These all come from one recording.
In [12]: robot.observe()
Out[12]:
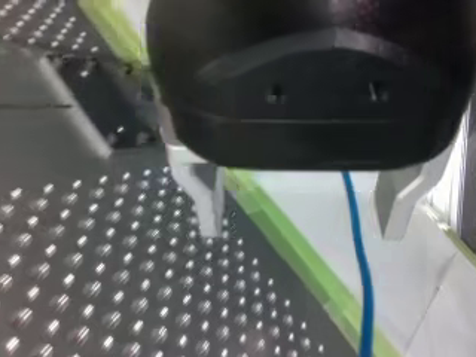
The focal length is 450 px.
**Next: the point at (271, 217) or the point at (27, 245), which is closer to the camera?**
It looks like the point at (27, 245) is nearer.

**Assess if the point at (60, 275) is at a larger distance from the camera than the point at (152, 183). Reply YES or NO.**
NO

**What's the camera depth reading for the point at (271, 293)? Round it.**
That's 13in.

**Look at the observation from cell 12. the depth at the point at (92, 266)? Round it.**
10in.

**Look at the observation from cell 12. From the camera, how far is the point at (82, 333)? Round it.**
About 9in.

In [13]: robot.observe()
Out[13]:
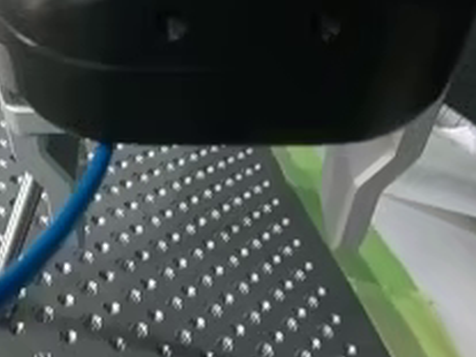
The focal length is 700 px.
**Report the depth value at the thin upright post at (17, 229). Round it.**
It's 9in away.

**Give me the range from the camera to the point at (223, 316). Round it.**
12in.

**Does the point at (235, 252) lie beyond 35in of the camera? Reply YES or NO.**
NO

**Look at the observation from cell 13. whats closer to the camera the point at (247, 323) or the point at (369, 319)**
The nearer one is the point at (247, 323).

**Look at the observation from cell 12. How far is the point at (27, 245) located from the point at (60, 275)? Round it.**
About 1in, straight-line.

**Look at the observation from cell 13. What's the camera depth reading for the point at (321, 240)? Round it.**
It's about 16in away.

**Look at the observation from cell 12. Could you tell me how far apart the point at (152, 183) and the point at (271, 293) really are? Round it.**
5in

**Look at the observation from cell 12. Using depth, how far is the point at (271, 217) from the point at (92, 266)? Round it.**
Close to 7in.

